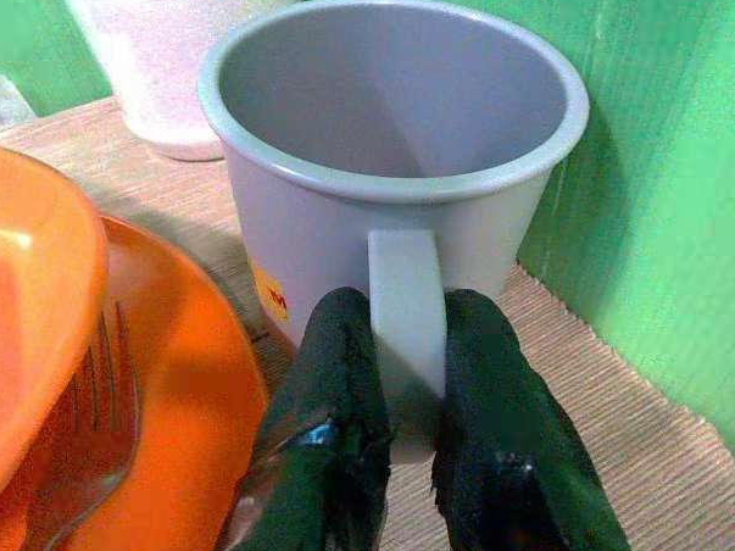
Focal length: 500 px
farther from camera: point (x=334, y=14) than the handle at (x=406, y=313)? yep
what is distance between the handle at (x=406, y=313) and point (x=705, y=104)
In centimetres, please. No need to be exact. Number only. 8
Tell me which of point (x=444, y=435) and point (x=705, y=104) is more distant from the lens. point (x=705, y=104)
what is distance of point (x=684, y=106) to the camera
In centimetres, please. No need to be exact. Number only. 10
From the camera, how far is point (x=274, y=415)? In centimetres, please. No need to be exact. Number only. 7
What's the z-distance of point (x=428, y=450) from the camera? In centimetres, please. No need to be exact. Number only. 8
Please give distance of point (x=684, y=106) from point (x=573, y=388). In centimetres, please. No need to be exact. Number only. 8
